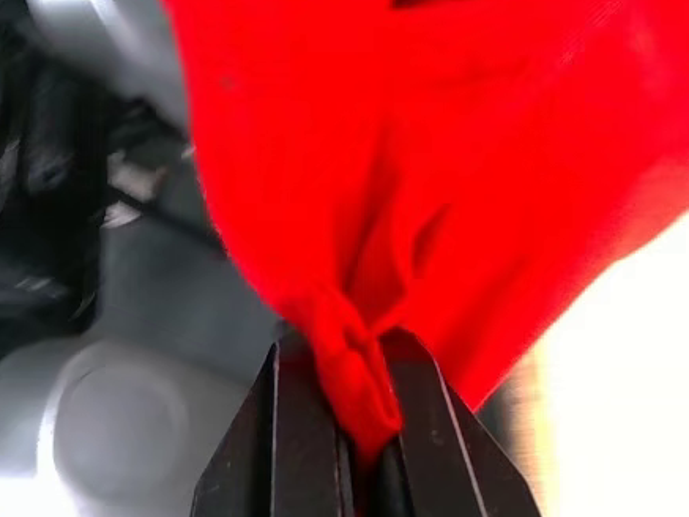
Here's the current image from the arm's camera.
### Compute the depth of the spot at pixel column 364, row 390 in camera coordinates.
[A] 2.3 cm
[B] 4.7 cm
[C] 3.3 cm
[D] 6.8 cm
[D] 6.8 cm

### Compute the depth of the spot at pixel column 499, row 481 in camera coordinates.
[A] 6.7 cm
[B] 9.7 cm
[A] 6.7 cm

### Compute the depth of the spot at pixel column 357, row 191 in camera coordinates.
[A] 9.4 cm
[B] 100.0 cm
[C] 20.7 cm
[D] 45.5 cm
[A] 9.4 cm

### Compute the depth of the spot at pixel column 328, row 487 in camera coordinates.
[A] 6.0 cm
[B] 3.4 cm
[A] 6.0 cm

